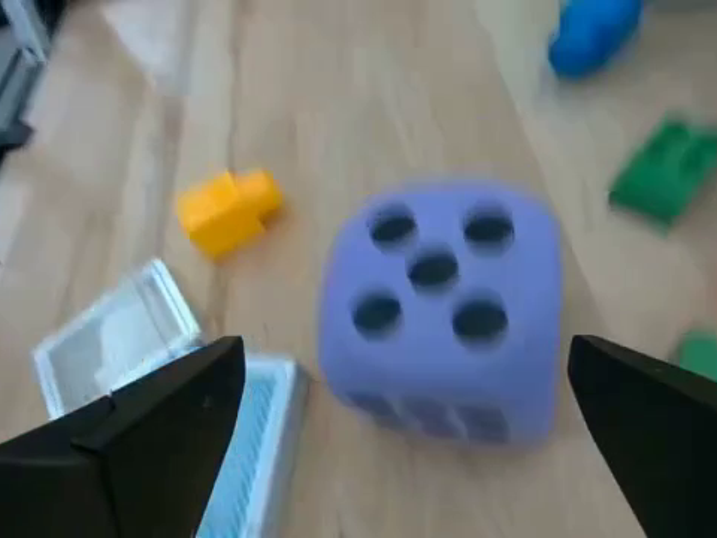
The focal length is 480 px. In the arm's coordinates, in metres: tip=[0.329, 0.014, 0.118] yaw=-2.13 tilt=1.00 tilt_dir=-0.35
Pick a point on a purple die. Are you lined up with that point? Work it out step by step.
Purple die: at (439, 310)
Where the gripper would land if lowered straight down: (449, 433)
Error right in the image ≈ 0.005 m, after correcting for the viewing angle (in raw pixels, the point is left of the landing spot)
Error up in the image ≈ 0.029 m
Image right, in the arm's axes = (cos(yaw), sin(yaw)) = (cos(-2.13), sin(-2.13)) = (-0.531, -0.848)
Image up, in the arm's axes = (-sin(yaw), cos(yaw)) = (0.848, -0.531)
Move = error right * image right + error up * image up = 0.005 * (-0.531, -0.848) + 0.029 * (0.848, -0.531) = (0.022, -0.020) m
Target = tip + move = (0.329, 0.014) + (0.022, -0.020) = (0.351, -0.006) m
Length of the move = sqrt(0.022^2 + (-0.020)^2) = 0.030 m
Lined up (within 0.02 m)? 0.030 >= 0.02, so no
